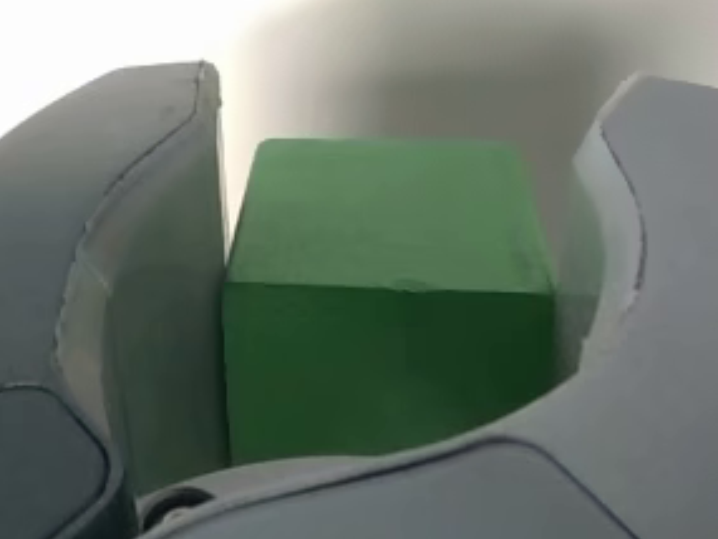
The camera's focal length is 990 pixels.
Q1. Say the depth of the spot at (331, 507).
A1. 63 millimeters

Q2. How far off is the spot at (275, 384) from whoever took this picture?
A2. 119 millimeters

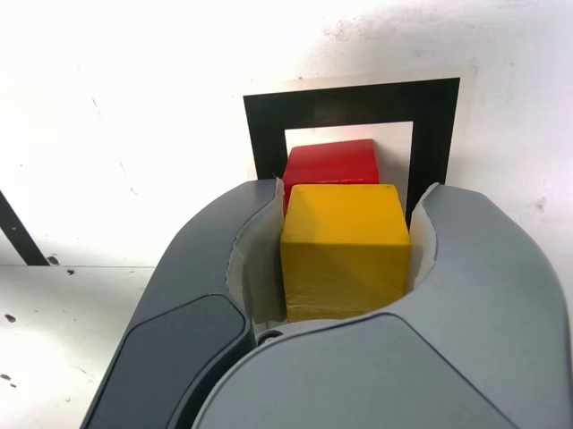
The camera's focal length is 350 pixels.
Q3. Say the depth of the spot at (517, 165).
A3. 167 millimeters

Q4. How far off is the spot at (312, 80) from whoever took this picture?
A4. 158 millimeters

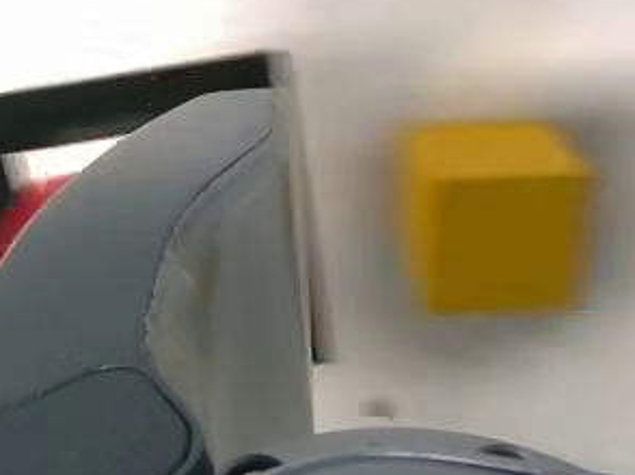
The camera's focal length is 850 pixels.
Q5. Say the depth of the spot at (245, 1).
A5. 221 millimeters

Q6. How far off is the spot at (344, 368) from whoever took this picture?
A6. 280 millimeters

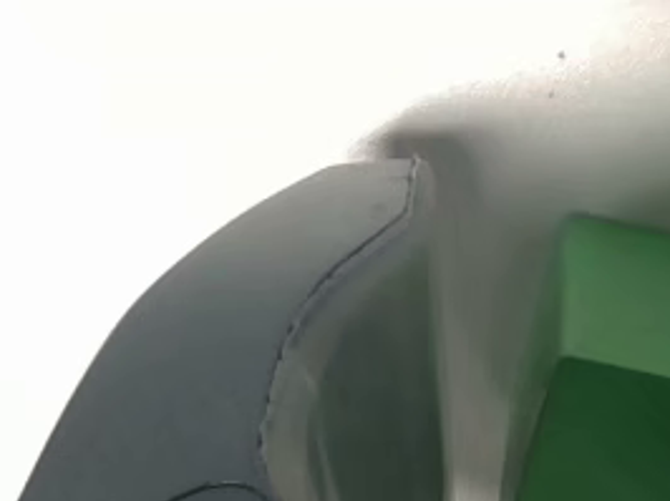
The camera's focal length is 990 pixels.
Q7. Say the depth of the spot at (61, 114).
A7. 156 millimeters

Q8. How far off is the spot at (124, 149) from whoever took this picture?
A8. 157 millimeters

